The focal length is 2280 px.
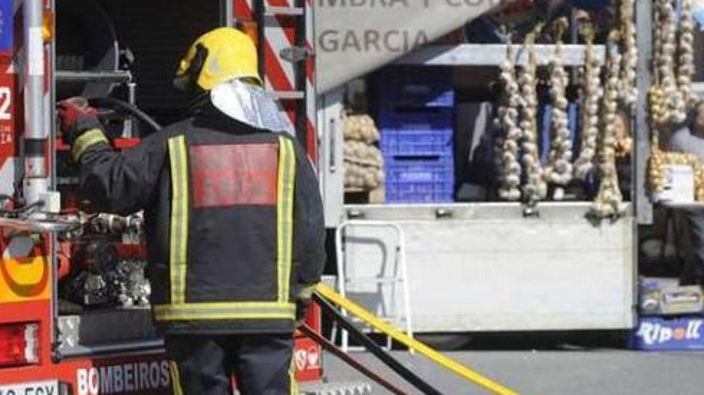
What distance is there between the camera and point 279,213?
761 centimetres

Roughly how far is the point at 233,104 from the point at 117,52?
1524mm

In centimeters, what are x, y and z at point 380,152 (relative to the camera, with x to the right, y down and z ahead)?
(18, -29, 1491)

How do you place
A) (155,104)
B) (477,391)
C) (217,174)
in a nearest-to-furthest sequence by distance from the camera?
1. (217,174)
2. (155,104)
3. (477,391)

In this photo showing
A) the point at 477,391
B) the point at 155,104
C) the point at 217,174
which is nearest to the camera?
the point at 217,174

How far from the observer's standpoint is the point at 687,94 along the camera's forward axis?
50.8 ft

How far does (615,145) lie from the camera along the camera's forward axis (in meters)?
15.0

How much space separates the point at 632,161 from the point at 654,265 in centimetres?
662

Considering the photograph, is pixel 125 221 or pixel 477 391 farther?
pixel 477 391

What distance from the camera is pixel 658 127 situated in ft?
50.3

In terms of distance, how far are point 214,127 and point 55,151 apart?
665 mm

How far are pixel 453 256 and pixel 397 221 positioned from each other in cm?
43

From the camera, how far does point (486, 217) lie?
14.8 meters

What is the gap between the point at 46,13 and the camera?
305 inches

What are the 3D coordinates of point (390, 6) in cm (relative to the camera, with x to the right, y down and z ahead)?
(24, -122, 1451)

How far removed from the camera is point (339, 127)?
14.6 meters

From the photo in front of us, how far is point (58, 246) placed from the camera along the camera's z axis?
8.00 metres

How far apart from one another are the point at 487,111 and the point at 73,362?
7667mm

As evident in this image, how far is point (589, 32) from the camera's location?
49.0 ft

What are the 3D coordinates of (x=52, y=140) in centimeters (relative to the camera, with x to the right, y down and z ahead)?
(-102, -20, 781)

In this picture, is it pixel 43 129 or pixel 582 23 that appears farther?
pixel 582 23

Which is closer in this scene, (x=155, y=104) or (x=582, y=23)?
(x=155, y=104)

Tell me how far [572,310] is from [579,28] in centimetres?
187
